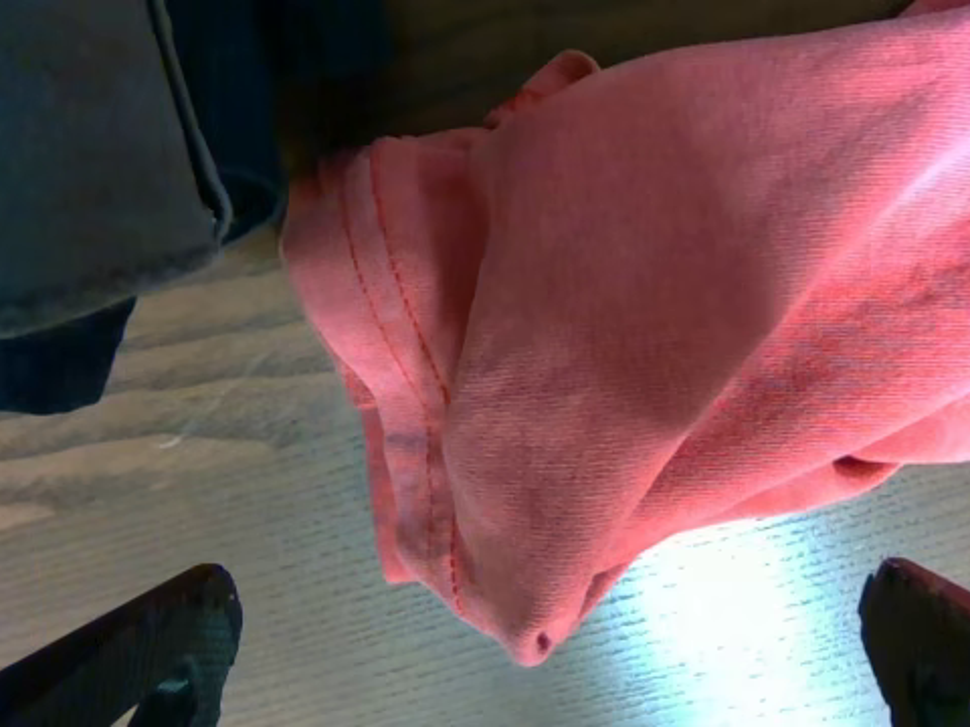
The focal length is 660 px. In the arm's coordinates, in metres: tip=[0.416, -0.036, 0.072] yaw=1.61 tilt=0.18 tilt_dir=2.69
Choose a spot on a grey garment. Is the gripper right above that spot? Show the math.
Grey garment: at (65, 202)
Where the gripper would land: (522, 402)
Gap right in the picture ≈ -0.044 m
Gap up in the picture ≈ 0.056 m
Picture right, in the arm's axes = (cos(yaw), sin(yaw)) = (cos(1.61), sin(1.61)) = (-0.039, 0.999)
Picture up, in the arm's axes = (-sin(yaw), cos(yaw)) = (-0.999, -0.039)
Move = gap right × picture right + gap up × picture up = -0.044 × (-0.039, 0.999) + 0.056 × (-0.999, -0.039) = (-0.054, -0.046) m
New position = tip + move = (0.416, -0.036) + (-0.054, -0.046) = (0.362, -0.082) m
Length of the move = √((-0.054)² + (-0.046)²) = 0.071 m
Lined up (within 0.02 m)? 0.071 ≥ 0.02, so no
